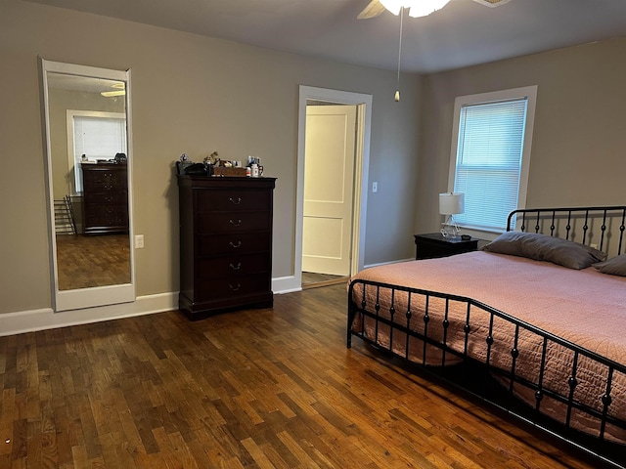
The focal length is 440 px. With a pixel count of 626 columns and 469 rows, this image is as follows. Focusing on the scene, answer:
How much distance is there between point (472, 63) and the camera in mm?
4691

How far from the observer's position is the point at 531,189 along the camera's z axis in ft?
14.5

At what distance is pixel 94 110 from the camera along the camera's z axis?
356cm

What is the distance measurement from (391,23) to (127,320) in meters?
3.25

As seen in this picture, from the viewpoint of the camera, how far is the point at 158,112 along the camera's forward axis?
384 centimetres

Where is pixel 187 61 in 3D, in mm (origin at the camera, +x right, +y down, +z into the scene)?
(-1103, -1524, 3902)

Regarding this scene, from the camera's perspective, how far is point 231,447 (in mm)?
2145

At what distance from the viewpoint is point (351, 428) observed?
2322 mm

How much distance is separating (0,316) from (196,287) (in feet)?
4.78

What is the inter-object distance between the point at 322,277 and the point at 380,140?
179cm

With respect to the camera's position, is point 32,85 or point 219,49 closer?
point 32,85

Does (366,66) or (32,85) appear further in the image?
(366,66)

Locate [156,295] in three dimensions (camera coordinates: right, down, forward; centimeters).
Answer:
(-142, 56, 405)

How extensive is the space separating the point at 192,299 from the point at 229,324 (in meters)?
0.40

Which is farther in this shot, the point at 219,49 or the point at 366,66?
the point at 366,66

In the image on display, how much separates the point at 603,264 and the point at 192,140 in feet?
11.6

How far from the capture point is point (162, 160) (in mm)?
3922

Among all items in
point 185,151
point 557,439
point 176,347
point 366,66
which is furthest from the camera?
point 366,66

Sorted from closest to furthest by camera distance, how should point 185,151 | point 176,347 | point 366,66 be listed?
point 176,347 < point 185,151 < point 366,66

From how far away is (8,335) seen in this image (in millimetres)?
3414

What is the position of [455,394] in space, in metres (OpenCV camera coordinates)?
(0.86, 0.97, 2.69)

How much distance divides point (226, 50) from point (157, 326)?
2.54 m

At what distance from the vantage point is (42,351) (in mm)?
3156
